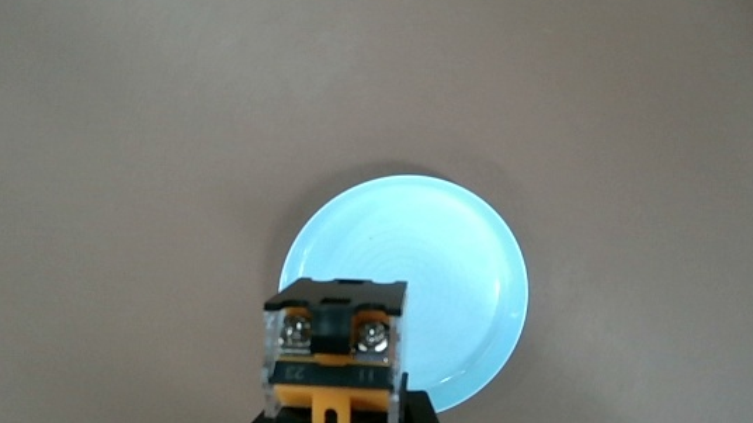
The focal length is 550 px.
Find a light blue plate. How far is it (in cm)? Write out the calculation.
Pixel: (423, 232)
Edges: (330, 202), (513, 347)
Apparent span = sqrt((513 - 330)^2 + (347 - 202)^2) = 233 px
Real span: about 17.8 cm
Distance from the camera = focal length * real span / apparent span = 550 * 17.8 / 233 = 42.0 cm
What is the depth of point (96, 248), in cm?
38.7
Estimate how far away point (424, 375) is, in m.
0.422
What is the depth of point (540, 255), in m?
0.425
